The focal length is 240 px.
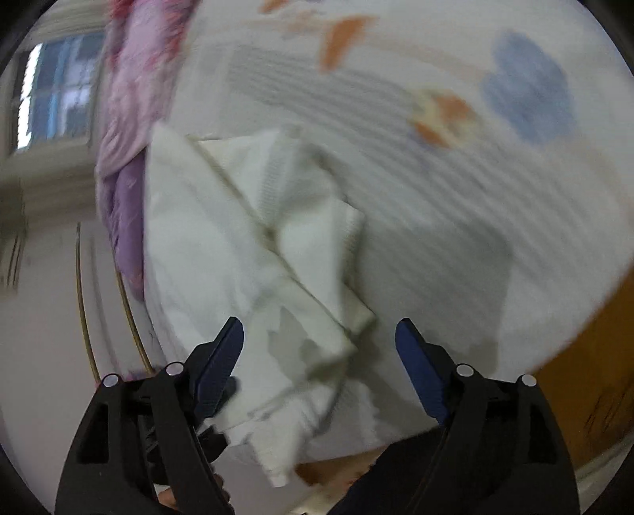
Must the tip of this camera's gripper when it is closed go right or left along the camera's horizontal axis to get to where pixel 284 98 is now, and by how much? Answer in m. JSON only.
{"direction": "left", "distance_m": 0.028}

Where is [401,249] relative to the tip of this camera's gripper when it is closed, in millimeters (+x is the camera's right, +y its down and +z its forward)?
(46, -41, 1)

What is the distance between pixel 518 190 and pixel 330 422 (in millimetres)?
245

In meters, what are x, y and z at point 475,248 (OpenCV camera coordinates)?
(0.077, -0.005, 0.101)

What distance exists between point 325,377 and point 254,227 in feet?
0.42

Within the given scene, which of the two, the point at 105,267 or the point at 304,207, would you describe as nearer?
the point at 304,207

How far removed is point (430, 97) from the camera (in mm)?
99

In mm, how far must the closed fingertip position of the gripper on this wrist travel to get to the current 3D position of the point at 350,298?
30

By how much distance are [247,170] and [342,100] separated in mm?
96

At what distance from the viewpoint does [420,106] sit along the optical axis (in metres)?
0.10

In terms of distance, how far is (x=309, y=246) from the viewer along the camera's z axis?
15.6 cm

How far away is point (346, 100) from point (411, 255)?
0.11 metres

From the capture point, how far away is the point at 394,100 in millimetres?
113

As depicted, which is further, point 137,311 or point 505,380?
point 137,311

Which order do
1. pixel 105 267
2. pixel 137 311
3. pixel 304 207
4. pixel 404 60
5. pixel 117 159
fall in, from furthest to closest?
1. pixel 105 267
2. pixel 137 311
3. pixel 117 159
4. pixel 304 207
5. pixel 404 60

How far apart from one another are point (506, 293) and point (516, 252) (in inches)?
0.81

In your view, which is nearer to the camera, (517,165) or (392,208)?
(517,165)

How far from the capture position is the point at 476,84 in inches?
3.12

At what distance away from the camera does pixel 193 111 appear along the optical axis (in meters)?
0.31

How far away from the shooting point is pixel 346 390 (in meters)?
0.18

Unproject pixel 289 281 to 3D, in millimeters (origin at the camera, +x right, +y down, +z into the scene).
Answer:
(-19, 16, 170)

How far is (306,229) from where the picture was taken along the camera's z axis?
158 mm

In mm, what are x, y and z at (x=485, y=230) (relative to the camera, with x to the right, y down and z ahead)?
(80, -13, 96)

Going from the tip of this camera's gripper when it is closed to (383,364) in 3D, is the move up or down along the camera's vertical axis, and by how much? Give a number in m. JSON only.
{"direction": "down", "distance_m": 0.036}

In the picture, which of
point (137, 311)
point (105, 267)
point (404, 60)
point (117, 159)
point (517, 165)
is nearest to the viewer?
point (517, 165)

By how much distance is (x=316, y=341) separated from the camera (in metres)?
0.16

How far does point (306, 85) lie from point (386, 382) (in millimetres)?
226
